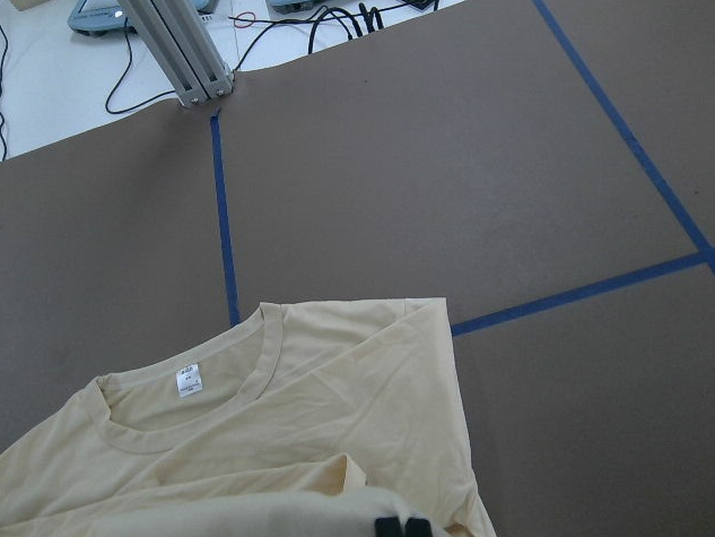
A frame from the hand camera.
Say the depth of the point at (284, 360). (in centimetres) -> 44.2 centimetres
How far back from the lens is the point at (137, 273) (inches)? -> 21.0 inches
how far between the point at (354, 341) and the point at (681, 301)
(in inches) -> 10.1 inches
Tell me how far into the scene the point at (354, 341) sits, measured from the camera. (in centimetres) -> 43.6 centimetres
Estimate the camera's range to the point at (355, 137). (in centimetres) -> 55.8 centimetres
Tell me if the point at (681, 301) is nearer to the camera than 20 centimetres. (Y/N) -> N
